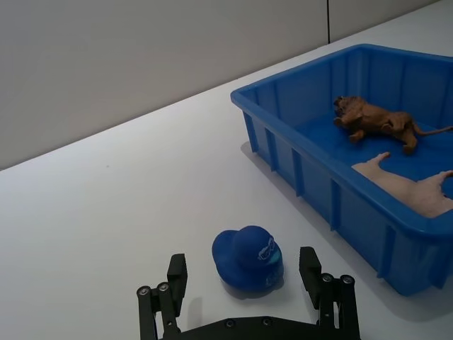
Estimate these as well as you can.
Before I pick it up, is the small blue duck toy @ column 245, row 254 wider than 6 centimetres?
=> No.
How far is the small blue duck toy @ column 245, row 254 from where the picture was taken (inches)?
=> 6.3 inches.
